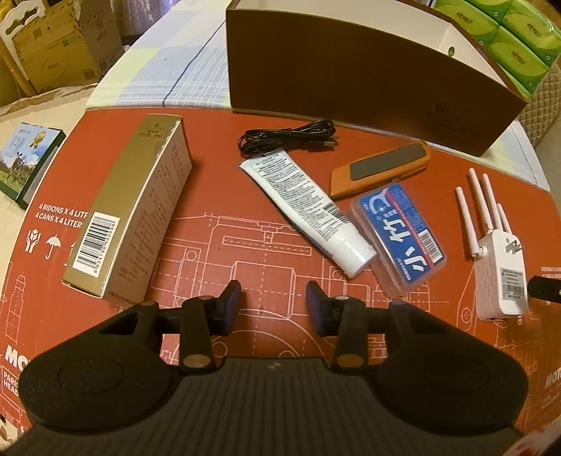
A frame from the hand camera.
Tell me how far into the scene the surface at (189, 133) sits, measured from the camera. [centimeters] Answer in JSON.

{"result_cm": 24.9}

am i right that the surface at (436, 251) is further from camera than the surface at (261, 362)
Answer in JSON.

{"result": true}

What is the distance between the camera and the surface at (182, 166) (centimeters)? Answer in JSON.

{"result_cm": 20.4}

